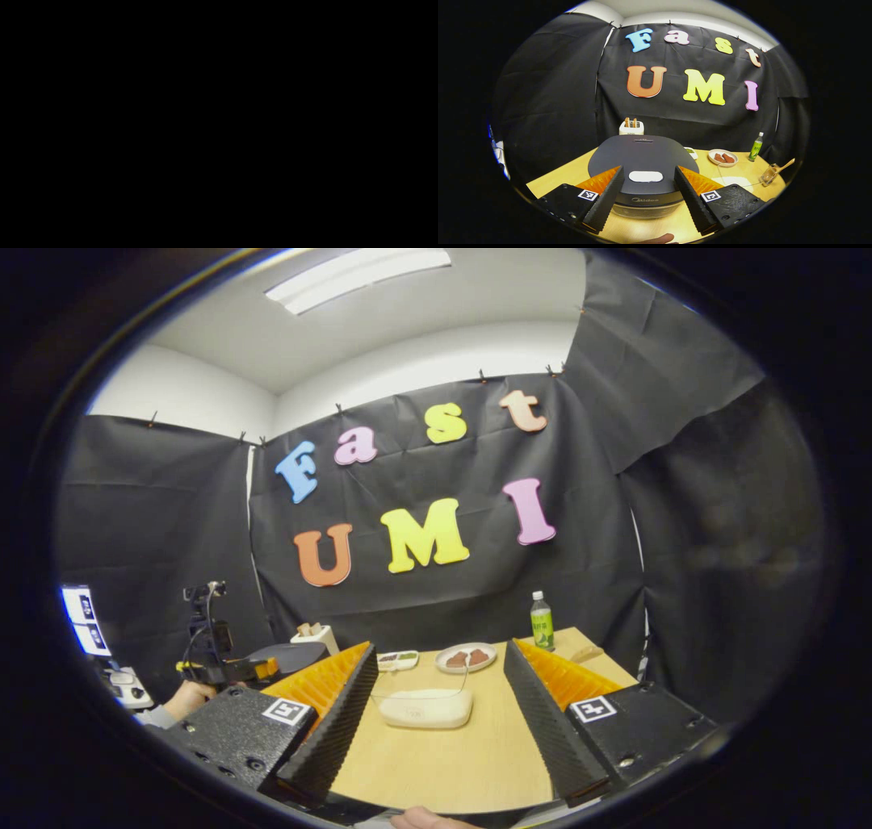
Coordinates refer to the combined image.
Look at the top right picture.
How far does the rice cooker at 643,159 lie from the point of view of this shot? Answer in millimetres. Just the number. 195
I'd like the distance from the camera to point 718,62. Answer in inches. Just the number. 24.5
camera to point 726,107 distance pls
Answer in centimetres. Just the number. 67.7
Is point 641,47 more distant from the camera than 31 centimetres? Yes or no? yes
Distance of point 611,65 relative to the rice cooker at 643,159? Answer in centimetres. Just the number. 89.4
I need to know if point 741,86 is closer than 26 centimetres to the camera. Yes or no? no
